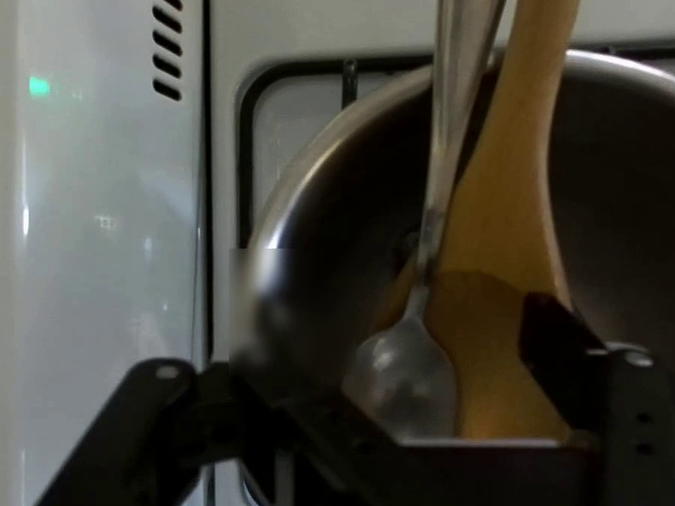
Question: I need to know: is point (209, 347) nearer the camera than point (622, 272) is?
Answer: No.

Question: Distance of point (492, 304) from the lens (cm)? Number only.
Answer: 17.3

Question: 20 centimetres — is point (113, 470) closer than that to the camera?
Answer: Yes.

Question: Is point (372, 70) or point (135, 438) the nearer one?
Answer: point (135, 438)

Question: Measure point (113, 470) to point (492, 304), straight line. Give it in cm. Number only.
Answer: 12.3

